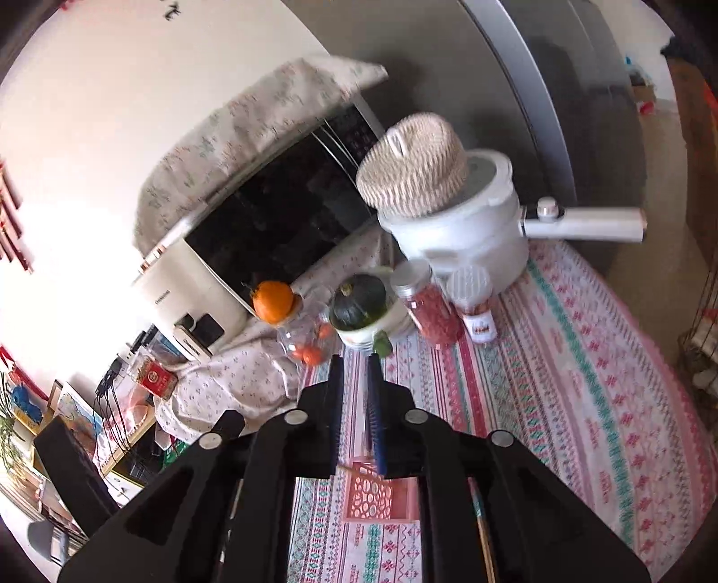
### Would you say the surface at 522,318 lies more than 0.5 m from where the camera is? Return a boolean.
false

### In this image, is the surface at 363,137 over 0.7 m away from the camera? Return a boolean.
false

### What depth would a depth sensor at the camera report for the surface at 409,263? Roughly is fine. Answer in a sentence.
That's 0.36 m.

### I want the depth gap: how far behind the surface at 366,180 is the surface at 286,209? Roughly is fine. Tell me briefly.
Roughly 0.16 m.

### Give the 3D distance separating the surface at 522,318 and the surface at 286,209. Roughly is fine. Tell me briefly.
Around 0.47 m.

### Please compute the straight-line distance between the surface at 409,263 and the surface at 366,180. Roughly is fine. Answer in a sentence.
They're about 0.13 m apart.

